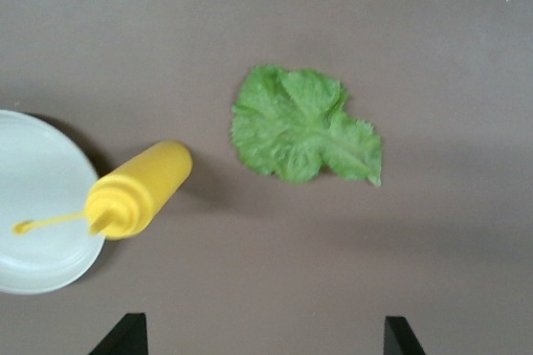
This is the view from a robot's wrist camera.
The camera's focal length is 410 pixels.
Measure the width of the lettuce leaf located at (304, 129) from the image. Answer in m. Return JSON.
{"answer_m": 0.144}

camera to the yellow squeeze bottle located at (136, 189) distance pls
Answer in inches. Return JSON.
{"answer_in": 11.3}

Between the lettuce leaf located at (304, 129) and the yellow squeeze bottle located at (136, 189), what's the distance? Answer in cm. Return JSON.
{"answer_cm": 17.3}

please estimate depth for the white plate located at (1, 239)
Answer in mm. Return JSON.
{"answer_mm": 441}

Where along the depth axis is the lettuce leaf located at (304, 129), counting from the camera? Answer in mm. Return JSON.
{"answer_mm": 398}

